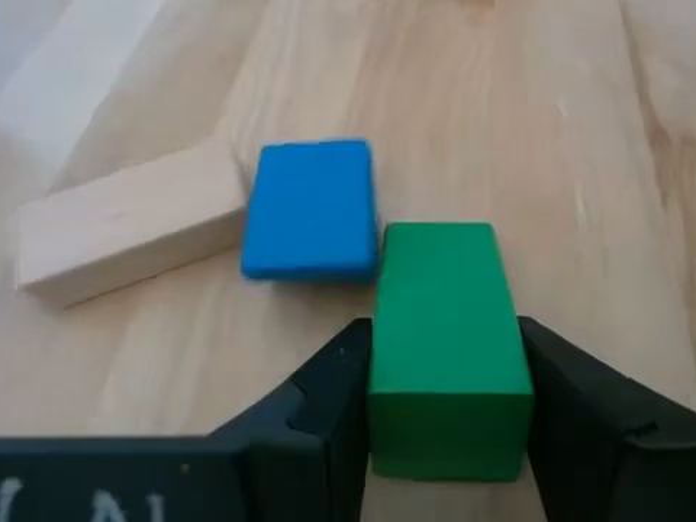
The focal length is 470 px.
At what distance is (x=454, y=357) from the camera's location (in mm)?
83

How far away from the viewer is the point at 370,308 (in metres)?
0.12

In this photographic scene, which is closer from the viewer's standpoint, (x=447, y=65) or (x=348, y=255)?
(x=348, y=255)

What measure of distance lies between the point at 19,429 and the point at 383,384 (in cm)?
9.4

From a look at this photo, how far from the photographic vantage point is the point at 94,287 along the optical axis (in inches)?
5.18

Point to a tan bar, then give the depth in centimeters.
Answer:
(128,225), 12.8 centimeters

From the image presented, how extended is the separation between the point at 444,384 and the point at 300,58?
14.3cm

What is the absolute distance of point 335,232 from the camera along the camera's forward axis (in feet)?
0.35

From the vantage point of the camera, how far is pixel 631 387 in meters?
0.07

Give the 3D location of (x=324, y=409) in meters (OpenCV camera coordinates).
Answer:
(-0.003, 0.021, 0.066)

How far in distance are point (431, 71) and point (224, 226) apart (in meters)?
0.09

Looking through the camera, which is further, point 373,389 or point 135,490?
point 373,389

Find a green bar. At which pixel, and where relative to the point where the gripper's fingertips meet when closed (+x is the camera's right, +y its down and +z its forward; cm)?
[447, 341], offset (-0.2, -0.5, -2.1)

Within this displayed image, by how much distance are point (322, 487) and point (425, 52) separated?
0.15 m

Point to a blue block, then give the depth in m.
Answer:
(311, 208), 0.112 m

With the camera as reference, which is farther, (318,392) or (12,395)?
(12,395)

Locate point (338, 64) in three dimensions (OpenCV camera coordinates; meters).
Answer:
(-0.003, -0.072, 0.174)

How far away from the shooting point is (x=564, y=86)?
0.493ft

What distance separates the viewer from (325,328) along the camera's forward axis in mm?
118

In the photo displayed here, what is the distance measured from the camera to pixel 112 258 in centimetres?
12.6
